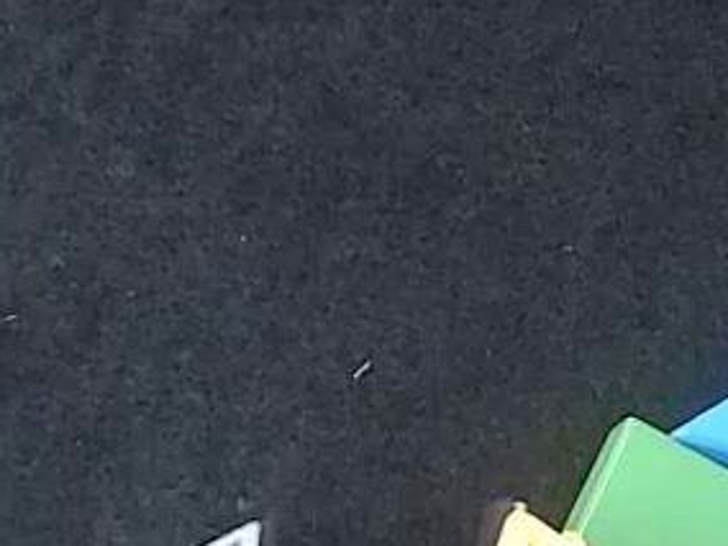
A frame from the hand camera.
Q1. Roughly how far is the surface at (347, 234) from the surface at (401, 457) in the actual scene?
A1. 3.6 cm

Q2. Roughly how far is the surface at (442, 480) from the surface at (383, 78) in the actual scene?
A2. 6.7 cm

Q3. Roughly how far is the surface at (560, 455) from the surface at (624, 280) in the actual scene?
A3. 3.1 cm

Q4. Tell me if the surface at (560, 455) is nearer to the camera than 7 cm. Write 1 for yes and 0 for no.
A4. 0

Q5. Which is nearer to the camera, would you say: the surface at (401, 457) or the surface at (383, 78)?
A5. The surface at (401, 457)

